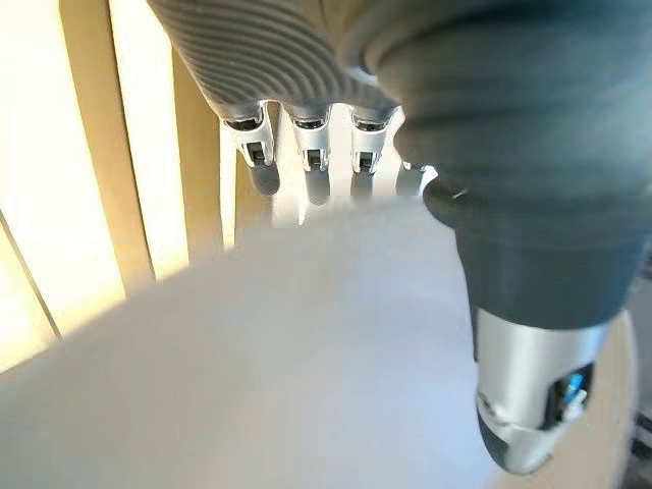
(1) How far off is pixel (307, 338) from whoever took this picture?
(A) 106 mm
(B) 506 mm
(C) 179 mm
(D) 301 mm
Solution: (C) 179 mm
(2) Let me check the distance from pixel (306, 246) to pixel (93, 395).
(A) 166 mm
(B) 57 mm
(C) 97 mm
(D) 282 mm
Solution: (C) 97 mm
(3) Find the depth of pixel (118, 374).
(A) 190 mm
(B) 120 mm
(C) 479 mm
(D) 302 mm
Solution: (B) 120 mm
(4) Depth of pixel (306, 246) from the viewer?
(A) 238 mm
(B) 141 mm
Solution: (B) 141 mm
(5) How far off is pixel (93, 395) from whoever took this picture?
(A) 240 mm
(B) 166 mm
(C) 115 mm
(D) 346 mm
Solution: (C) 115 mm
(6) Depth check: which is nearer the camera, pixel (214, 345) or pixel (632, 14)?
(A) pixel (214, 345)
(B) pixel (632, 14)
Solution: (B) pixel (632, 14)
